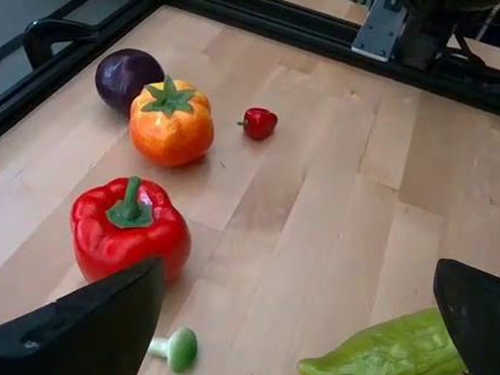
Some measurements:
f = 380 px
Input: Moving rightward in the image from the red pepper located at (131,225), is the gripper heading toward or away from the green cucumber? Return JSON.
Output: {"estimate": "toward"}
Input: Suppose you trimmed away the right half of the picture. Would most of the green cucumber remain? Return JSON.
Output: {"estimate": "no"}
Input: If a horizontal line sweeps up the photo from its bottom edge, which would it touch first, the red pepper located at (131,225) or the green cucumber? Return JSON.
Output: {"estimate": "the green cucumber"}
